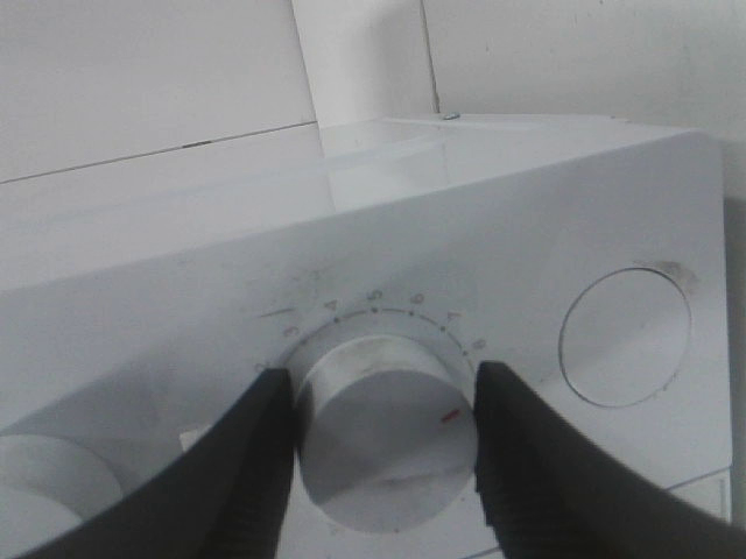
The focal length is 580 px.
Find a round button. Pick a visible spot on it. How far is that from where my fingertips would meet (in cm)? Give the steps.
Where the fingertips would meet: at (374, 410), depth: about 12.0 cm
Round button: at (624, 337), depth: about 13.7 cm
Ahead = object depth - fingertip depth = 13.7 - 12.0 = 1.7 cm
Right of the fingertips: about 5.8 cm
Down from the fingertips: about -1.3 cm
Straight-line distance = sqrt(ahead^2 + right^2 + down^2) = sqrt(1.7^2 + 5.8^2 + (-1.3)^2) = 6.2 cm
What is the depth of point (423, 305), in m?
0.126
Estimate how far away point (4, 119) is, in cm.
65.1
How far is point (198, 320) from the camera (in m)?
0.118
